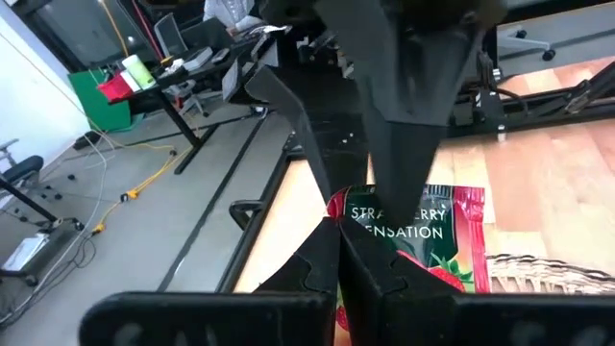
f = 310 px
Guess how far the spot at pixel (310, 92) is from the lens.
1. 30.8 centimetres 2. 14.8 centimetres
2
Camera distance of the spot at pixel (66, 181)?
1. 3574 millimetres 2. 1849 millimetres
1
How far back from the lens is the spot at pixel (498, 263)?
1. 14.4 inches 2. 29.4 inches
1
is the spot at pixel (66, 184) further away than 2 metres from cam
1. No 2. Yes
2
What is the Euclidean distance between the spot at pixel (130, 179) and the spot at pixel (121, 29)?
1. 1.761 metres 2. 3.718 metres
1
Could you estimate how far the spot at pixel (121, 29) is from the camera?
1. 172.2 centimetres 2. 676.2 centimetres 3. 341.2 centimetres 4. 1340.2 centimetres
3
